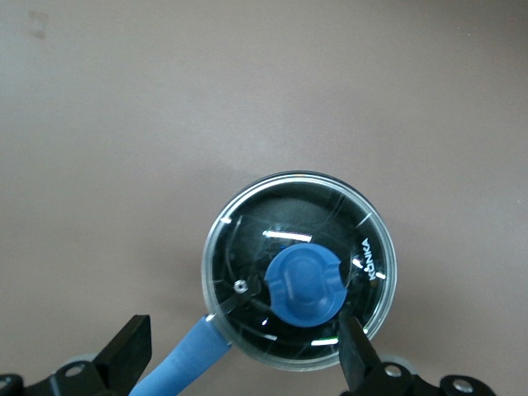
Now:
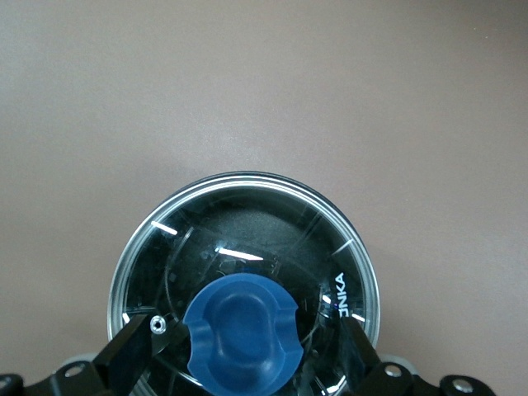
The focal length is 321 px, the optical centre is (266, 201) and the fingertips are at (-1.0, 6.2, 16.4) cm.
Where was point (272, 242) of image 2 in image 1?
[310, 222]
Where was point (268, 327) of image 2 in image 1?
[321, 277]
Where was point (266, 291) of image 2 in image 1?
[317, 253]
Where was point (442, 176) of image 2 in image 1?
[439, 155]
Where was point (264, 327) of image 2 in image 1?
[319, 277]
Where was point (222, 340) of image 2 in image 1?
[291, 288]
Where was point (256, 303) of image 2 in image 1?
[312, 262]
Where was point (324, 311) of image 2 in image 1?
[354, 271]
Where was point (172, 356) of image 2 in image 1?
[253, 306]
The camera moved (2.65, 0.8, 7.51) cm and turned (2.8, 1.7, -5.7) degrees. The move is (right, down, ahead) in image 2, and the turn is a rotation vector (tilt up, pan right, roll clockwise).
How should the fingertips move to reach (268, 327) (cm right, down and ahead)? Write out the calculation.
Match in image 1: (321, 277)
Lens distortion: small
Corrected for the turn = (321, 277) rotated by (-2.8, -1.7, 5.7) degrees = (303, 298)
Shift in x = 303 − 268 = 35 px
Pixels from centre = 303 − 266 = 37 px
Depth = (focal length × move right − pixels from centre × move ahead) ÷ shift = (321 × 2.65 − 37 × 7.51) ÷ 35 = (850.65 − 277.87) ÷ 35 = 572.78 ÷ 35 = 16.4 cm
Right of the camera = (x − centre x) × depth ÷ focal length = (268 − 266) × 16.4 ÷ 321 = 0.1 cm
Down from the camera = (y − centre y) × depth ÷ focal length = (327 − 201) × 16.4 ÷ 321 = 6.4 cm
From the fingertips = (right, down, depth) − fingertips = (0.1, 6.4, 16.4) − (-1.0, 6.2, 16.4) = (1.1, 0.2, 0.0) cm
Between the fingers? yes
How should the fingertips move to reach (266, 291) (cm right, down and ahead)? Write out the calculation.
Match in image 1: (317, 253)
Lens distortion: small
Corrected for the turn = (317, 253) rotated by (-2.8, -1.7, 5.7) degrees = (302, 273)
Shift in x = 302 − 266 = 36 px
Pixels from centre = 302 − 266 = 36 px
Depth = (focal length × move right − pixels from centre × move ahead) ÷ shift = (321 × 2.65 − 36 × 7.51) ÷ 36 = (850.65 − 270.36) ÷ 36 = 580.29 ÷ 36 = 16.1 cm
Right of the camera = (x − centre x) × depth ÷ focal length = (266 − 266) × 16.1 ÷ 321 = 0.0 cm
Down from the camera = (y − centre y) × depth ÷ focal length = (291 − 201) × 16.1 ÷ 321 = 4.5 cm
From the fingertips = (right, down, depth) − fingertips = (0.0, 4.5, 16.1) − (-1.0, 6.2, 16.4) = (1.0, -1.7, -0.3) cm
Between the fingers? maybe
